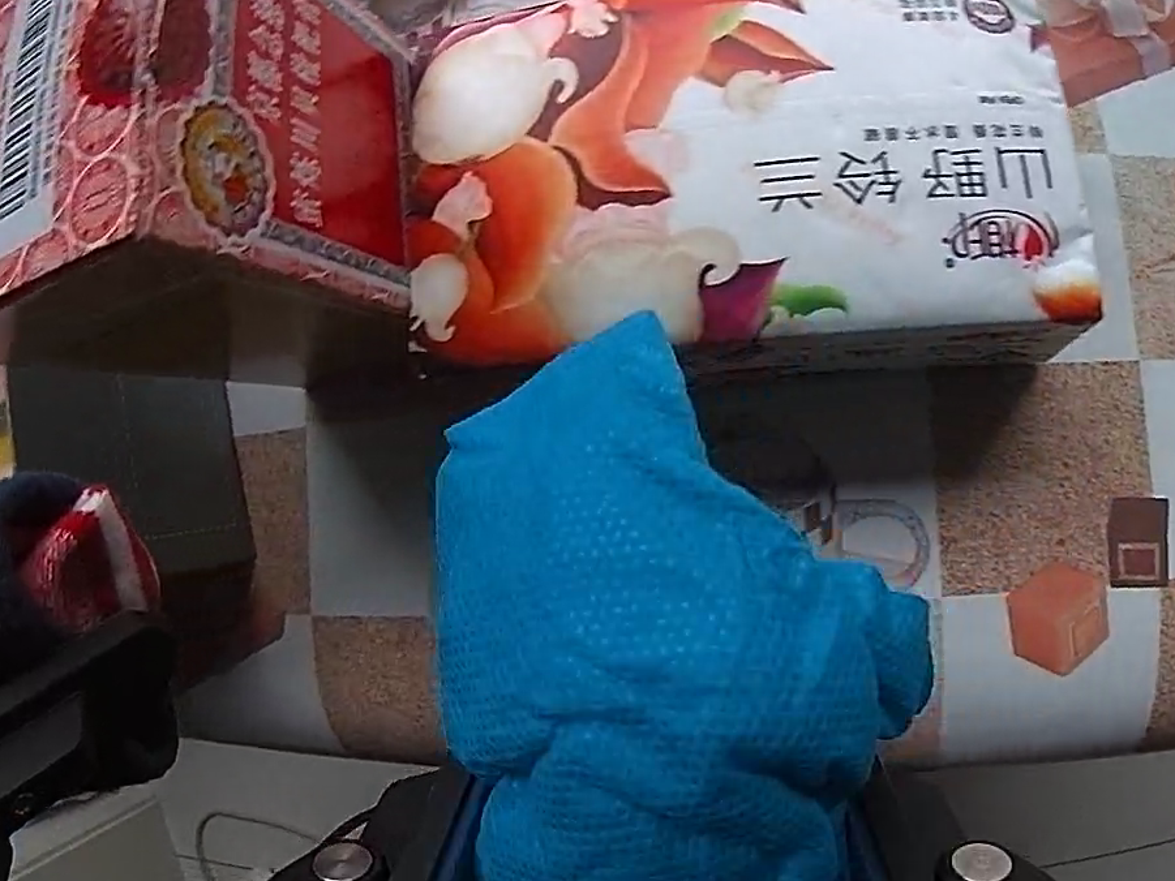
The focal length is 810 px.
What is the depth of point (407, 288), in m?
0.172
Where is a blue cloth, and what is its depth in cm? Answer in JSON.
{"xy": [672, 691], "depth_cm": 6.7}
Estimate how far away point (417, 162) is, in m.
0.168
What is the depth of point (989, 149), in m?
0.145
